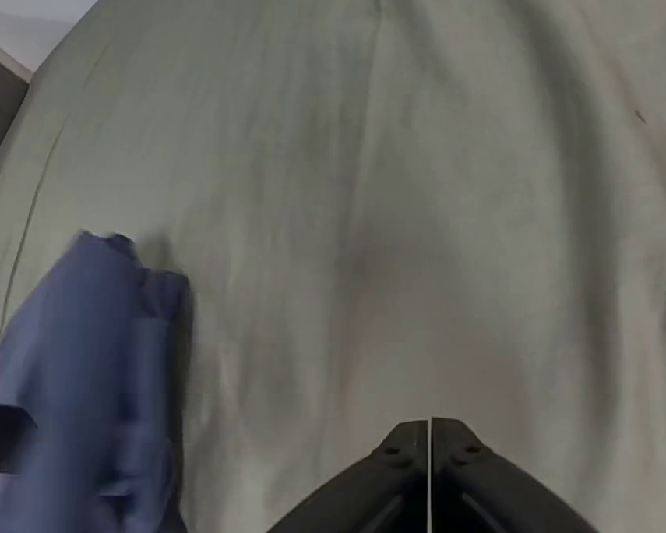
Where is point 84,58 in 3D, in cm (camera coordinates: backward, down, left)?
(-66.0, -35.1, 45.7)

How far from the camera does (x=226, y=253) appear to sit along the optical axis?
24.1 cm

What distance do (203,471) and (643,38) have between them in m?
0.30

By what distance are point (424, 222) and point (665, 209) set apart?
9.6 centimetres

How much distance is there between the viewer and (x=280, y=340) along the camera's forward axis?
7.85 inches

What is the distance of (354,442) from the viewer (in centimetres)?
16.3

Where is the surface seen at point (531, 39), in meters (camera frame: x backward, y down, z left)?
(-0.181, -0.112, -0.093)

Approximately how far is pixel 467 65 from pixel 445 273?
0.360 feet

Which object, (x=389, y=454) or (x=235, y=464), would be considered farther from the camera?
(x=235, y=464)

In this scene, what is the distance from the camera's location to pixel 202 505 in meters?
0.20

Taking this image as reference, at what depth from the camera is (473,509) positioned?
2.71 inches

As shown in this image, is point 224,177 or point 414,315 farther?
point 224,177

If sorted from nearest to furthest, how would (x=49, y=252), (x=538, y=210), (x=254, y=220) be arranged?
(x=538, y=210)
(x=254, y=220)
(x=49, y=252)

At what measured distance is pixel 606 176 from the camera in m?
0.14

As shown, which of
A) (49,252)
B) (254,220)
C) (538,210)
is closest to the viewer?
(538,210)

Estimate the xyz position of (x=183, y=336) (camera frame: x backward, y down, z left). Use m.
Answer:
(-0.239, 0.038, 0.084)

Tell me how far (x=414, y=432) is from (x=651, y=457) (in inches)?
3.19

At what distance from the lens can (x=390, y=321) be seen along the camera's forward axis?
173 mm

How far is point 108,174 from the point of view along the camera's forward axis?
14.75 inches

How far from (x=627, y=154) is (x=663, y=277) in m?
0.05

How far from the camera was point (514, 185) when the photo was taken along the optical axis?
0.16 metres

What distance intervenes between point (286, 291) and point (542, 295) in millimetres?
115
